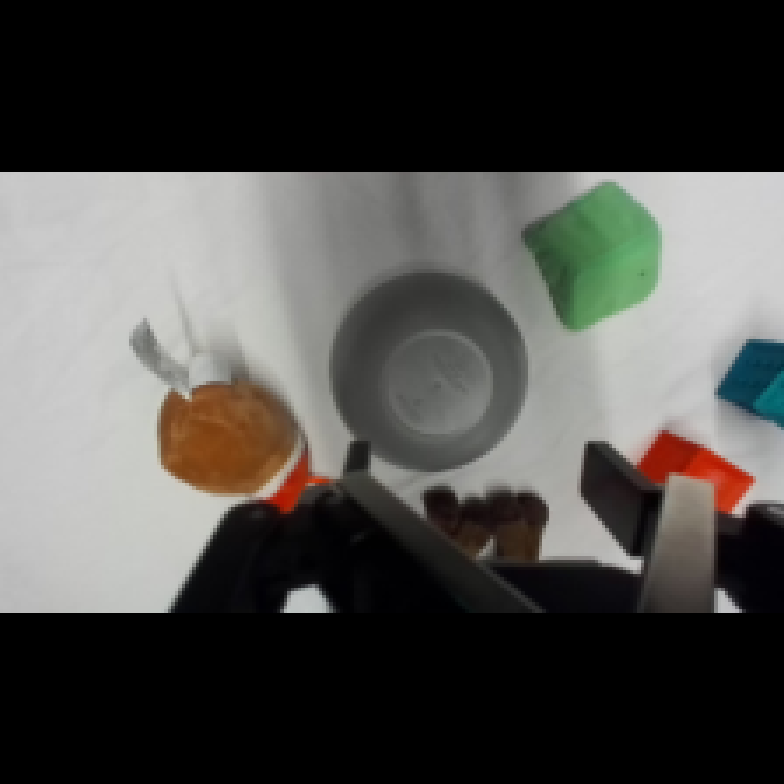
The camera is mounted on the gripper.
Not the length, the width: how wide is the grey bowl at 428,369? 156 millimeters
